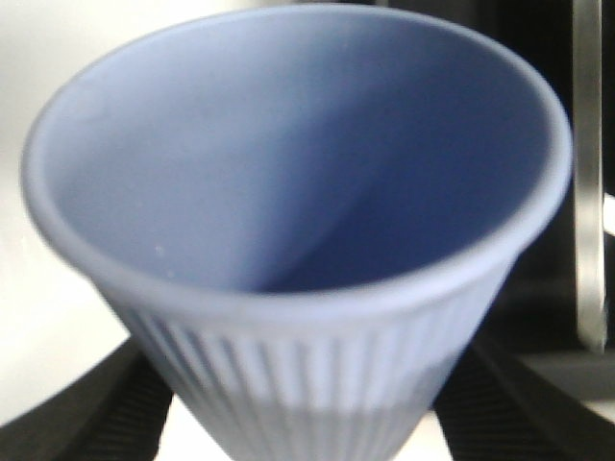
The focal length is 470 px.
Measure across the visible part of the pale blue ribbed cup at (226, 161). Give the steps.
Real span ≈ 8.1 cm
Edges: (85, 70), (477, 323)
Apparent span = √((477 - 85)² + (323 - 70)²) = 467 px
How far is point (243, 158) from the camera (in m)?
0.123
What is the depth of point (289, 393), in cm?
6.7
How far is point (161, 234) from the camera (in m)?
0.109
